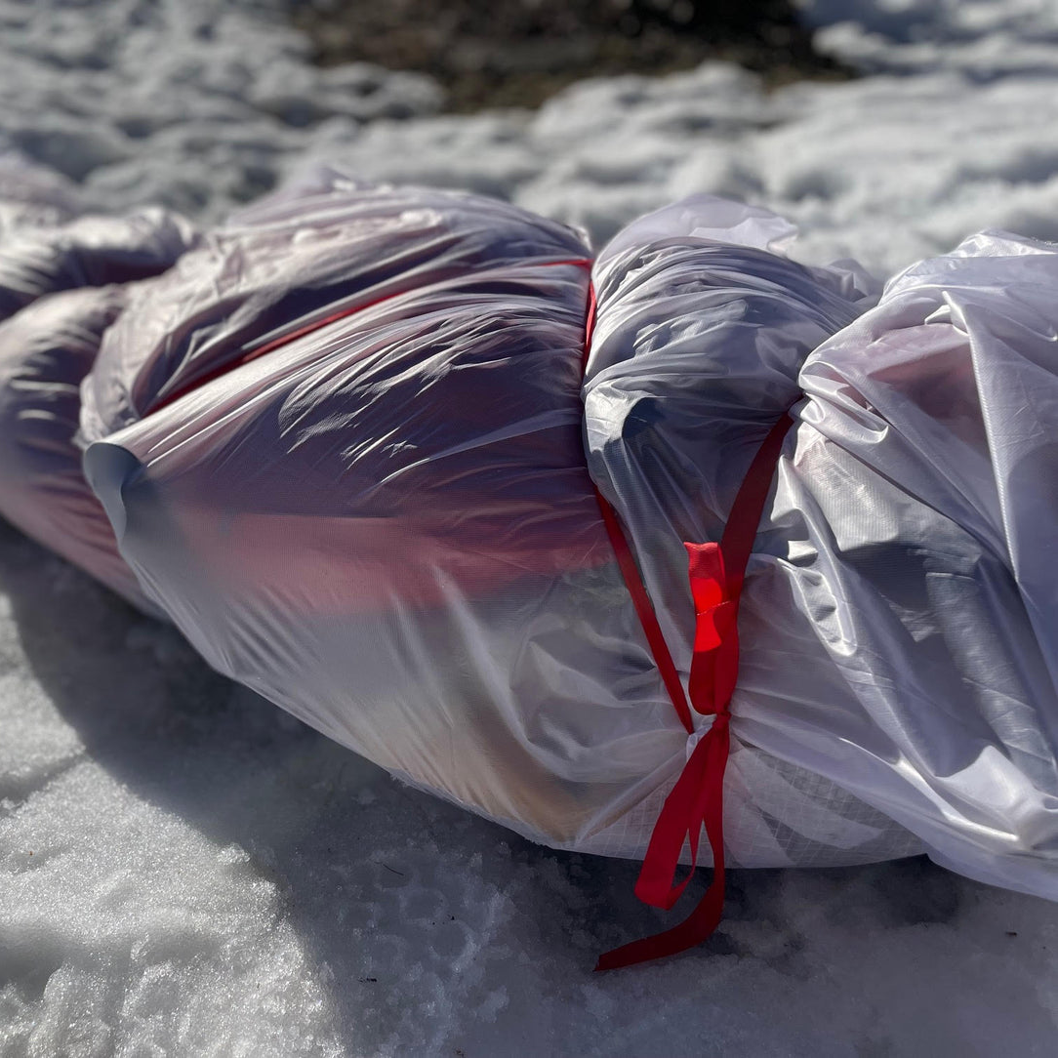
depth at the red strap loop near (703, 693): 748 mm
